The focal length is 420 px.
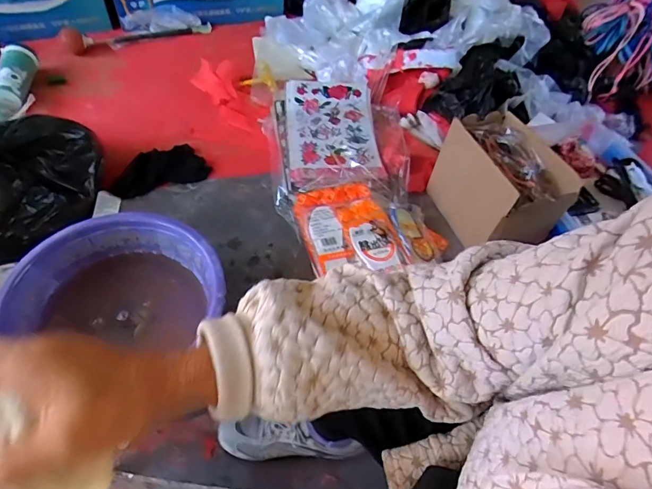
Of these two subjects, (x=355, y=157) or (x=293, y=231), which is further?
(x=355, y=157)

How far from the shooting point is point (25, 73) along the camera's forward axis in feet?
3.07

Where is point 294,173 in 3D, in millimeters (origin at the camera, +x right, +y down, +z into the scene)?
(-63, -137, 817)

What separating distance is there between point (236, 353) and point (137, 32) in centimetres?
115.3

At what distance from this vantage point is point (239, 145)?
2.986 feet

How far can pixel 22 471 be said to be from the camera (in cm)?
20.0

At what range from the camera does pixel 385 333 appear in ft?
0.97

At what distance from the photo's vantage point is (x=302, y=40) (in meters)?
1.11

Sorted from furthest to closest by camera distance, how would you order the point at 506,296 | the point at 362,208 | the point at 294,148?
the point at 294,148 > the point at 362,208 > the point at 506,296

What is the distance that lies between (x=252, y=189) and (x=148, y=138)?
11.56 inches

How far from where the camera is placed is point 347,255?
27.99 inches

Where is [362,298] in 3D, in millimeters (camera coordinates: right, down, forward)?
(26, 39, 305)

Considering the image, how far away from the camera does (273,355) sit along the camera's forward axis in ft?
0.83

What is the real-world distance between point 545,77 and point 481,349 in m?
1.03

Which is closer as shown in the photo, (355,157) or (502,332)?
(502,332)

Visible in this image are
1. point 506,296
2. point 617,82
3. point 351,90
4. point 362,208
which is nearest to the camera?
point 506,296

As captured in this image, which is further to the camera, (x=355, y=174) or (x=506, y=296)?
(x=355, y=174)

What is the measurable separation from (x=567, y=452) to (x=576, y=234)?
0.387 feet

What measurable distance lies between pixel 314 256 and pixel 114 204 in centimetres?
39.7

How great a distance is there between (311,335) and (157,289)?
454mm

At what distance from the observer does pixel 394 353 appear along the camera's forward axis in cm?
30.0

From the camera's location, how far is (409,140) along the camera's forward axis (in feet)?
3.09

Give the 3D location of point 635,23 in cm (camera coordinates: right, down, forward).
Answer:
(81.6, -58.4, 116.2)
